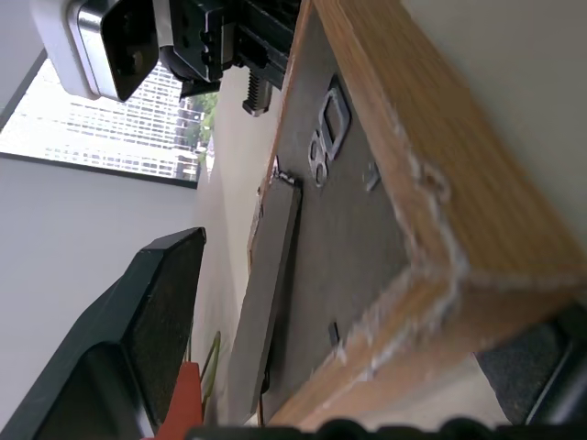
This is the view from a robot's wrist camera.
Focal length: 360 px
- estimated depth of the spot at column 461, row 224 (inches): 2.6
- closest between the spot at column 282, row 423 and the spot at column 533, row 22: spot at column 533, row 22
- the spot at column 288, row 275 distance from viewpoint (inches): 5.1
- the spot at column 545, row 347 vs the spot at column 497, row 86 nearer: spot at column 545, row 347
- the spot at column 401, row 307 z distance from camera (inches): 2.8
